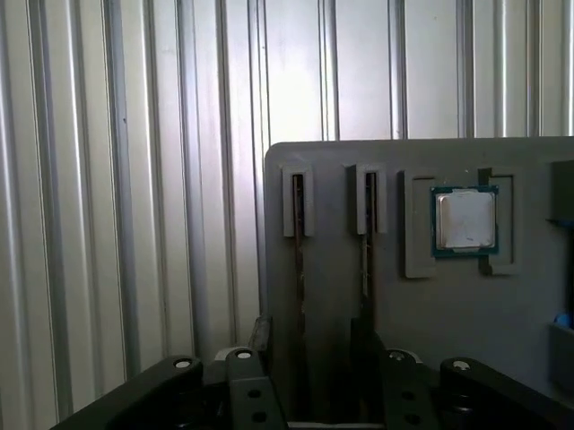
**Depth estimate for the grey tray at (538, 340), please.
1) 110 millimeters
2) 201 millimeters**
2

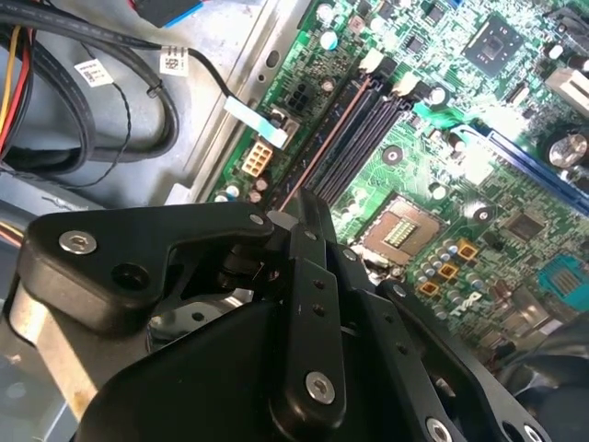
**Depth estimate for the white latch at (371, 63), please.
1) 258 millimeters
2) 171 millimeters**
2

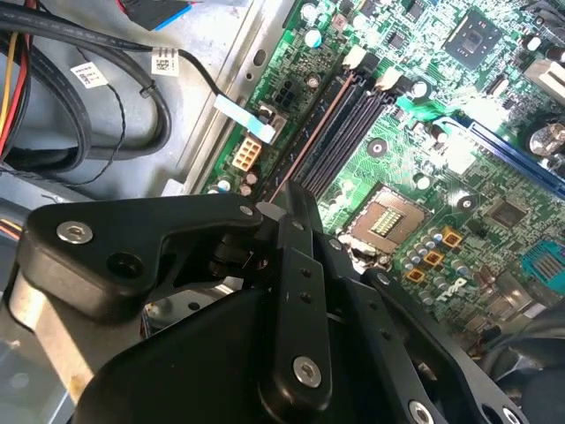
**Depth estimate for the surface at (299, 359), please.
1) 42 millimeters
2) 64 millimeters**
2

